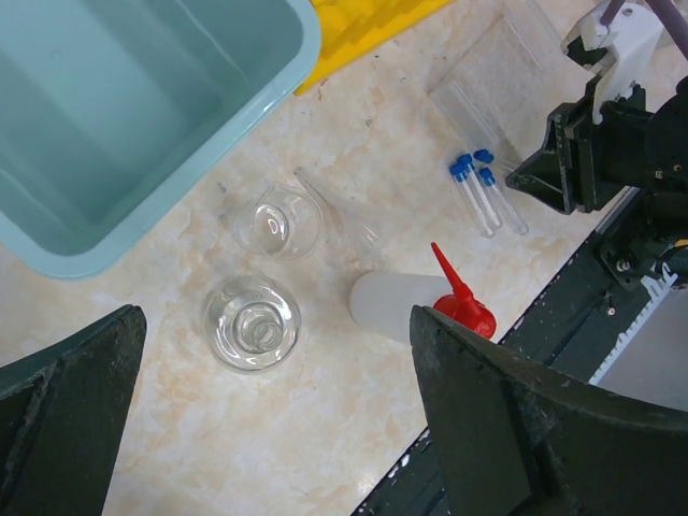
Query: With a tolerance of 4 cm, is the gripper pointed at the yellow holed rack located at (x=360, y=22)? (yes/no)
Result: no
Query: Would you say the red nozzle is left or right of the gripper?
Result: right
Query: Under 80 cm from my fingertips to the test tube located at (x=493, y=188)? (yes/no)
Result: yes
Query: Given the gripper's current pointing direction, how far ahead of the fingertips is the yellow holed rack? (in centimetres) A rough figure will do.
Result: 35
